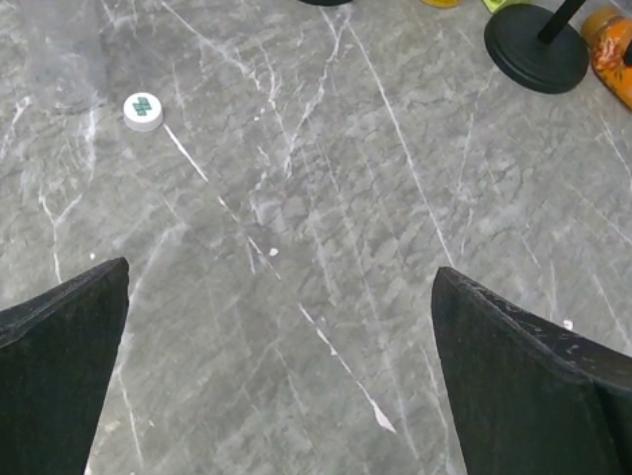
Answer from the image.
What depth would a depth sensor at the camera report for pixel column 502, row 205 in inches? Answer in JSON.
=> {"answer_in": 18.3}
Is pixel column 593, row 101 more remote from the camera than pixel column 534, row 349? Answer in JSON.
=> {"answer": true}
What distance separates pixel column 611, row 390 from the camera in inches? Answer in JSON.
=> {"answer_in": 2.6}
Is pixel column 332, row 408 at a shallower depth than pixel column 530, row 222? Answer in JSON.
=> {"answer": true}
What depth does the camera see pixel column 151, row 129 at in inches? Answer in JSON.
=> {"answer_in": 16.2}
